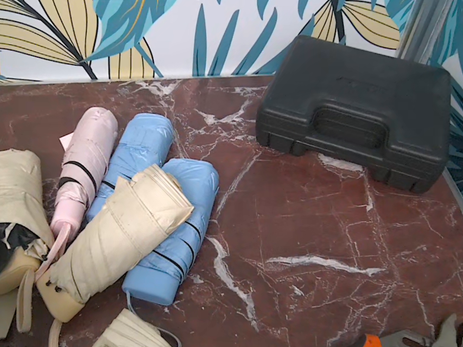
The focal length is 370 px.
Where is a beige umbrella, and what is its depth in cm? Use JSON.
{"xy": [146, 208], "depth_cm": 35.7}
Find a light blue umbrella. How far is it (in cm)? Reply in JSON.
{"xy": [153, 281], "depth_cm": 36.3}
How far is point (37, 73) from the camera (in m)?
0.607
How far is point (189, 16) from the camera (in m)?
0.564
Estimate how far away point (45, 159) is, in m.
0.490
